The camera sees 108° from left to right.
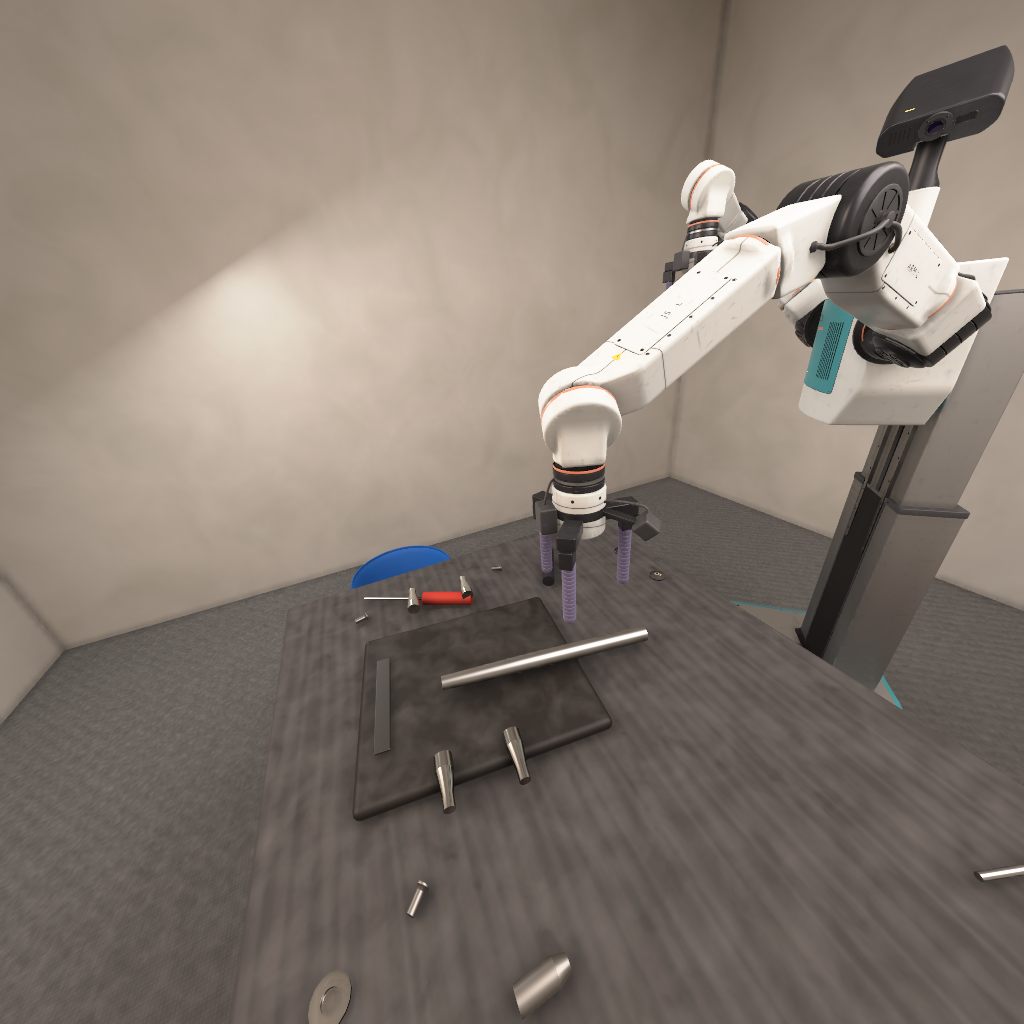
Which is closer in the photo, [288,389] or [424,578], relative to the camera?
[424,578]

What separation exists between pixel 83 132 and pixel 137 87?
0.852 ft

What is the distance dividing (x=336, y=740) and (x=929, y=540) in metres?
1.329

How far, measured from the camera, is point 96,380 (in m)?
1.606

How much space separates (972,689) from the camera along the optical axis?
1359 millimetres

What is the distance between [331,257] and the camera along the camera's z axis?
1.786m

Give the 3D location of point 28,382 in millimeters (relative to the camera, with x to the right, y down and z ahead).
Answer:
(-2009, -538, 1525)

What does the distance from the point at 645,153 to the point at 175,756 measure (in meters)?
3.805

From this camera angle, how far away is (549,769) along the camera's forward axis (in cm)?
51.9

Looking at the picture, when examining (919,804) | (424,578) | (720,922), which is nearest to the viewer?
(720,922)

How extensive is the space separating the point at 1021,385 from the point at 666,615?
2076 millimetres

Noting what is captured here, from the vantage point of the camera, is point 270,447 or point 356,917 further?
point 270,447

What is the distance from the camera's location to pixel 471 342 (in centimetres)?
220.8

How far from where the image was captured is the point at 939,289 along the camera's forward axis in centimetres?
53.3

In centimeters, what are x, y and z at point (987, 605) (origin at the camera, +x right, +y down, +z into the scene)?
(222.0, 43.7, 171.4)

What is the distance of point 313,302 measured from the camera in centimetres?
182.1

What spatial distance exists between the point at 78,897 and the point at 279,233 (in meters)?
2.440

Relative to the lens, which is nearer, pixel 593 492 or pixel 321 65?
pixel 593 492

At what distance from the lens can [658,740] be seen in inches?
21.40

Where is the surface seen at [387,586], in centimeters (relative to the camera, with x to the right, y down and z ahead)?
(-31.7, 19.0, 93.6)

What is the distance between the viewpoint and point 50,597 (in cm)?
181.8

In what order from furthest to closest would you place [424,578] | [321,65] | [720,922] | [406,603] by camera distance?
[321,65], [424,578], [406,603], [720,922]

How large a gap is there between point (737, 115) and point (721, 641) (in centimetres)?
315.2
